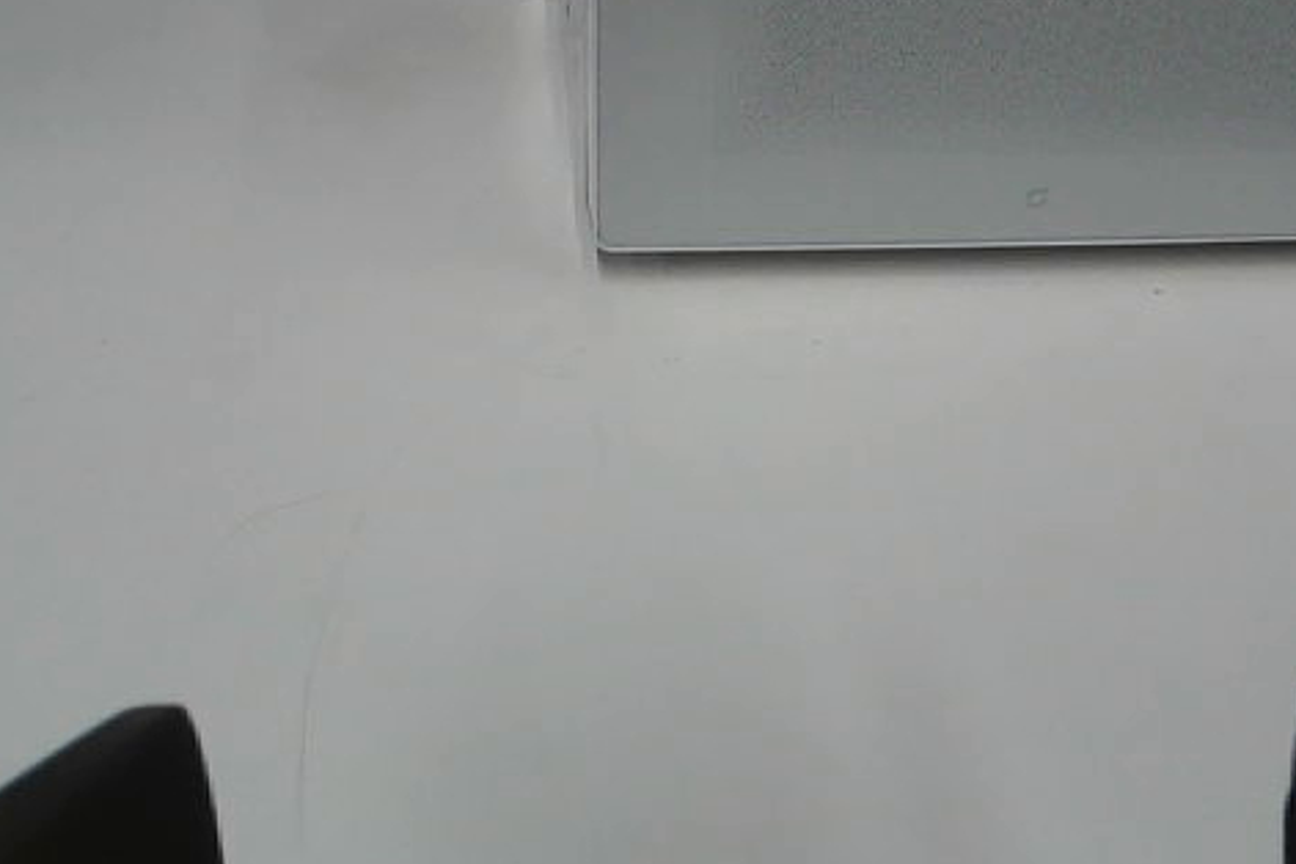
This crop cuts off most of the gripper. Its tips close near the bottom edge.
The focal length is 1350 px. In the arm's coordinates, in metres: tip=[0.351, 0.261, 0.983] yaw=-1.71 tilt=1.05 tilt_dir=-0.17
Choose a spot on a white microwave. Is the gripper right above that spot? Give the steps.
White microwave: at (1038, 67)
Spot straight below the gripper: below the image
Error right in the image ≈ 0.116 m
Error up in the image ≈ 0.371 m
Image right, in the arm's axes = (cos(yaw), sin(yaw)) = (cos(-1.71), sin(-1.71)) = (-0.139, -0.990)
Image up, in the arm's axes = (-sin(yaw), cos(yaw)) = (0.990, -0.139)
Move = error right × image right + error up × image up = 0.116 × (-0.139, -0.990) + 0.371 × (0.990, -0.139) = (0.351, -0.166) m
Target = tip + move = (0.351, 0.261) + (0.351, -0.166) = (0.702, 0.095) m
Length of the move = √(0.351² + (-0.166)²) = 0.388 m
Lined up (within 0.02 m)? 0.388 ≥ 0.02, so no
